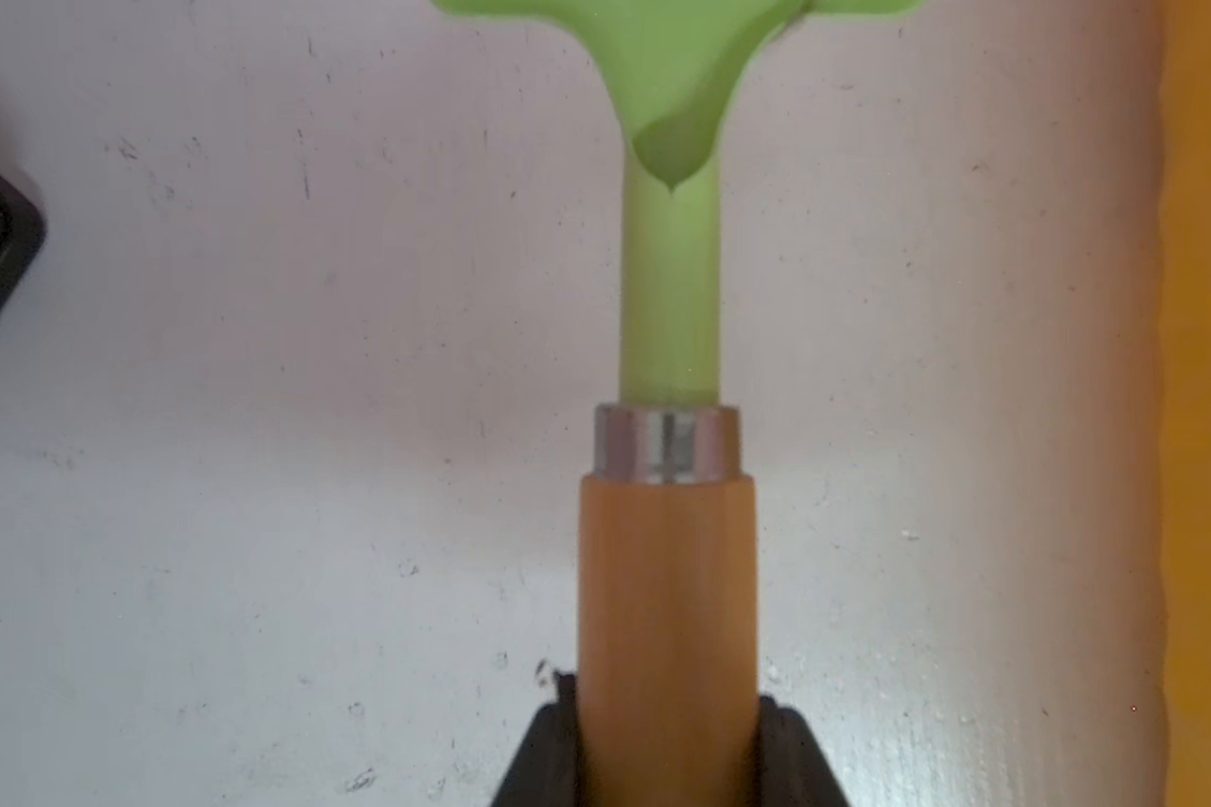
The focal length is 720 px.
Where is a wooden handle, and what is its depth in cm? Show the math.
Position in the image: (668, 542)
Endpoints: (581, 736), (754, 736)
Size in the image = 754 − 581 = 173 px
Actual size ≈ 2.0 cm
Depth = focal length × actual size / size in the image = 720 × 2.0 / 173 = 8.3 cm
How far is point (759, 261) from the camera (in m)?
0.16
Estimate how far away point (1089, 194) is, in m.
0.15
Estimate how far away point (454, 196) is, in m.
0.17
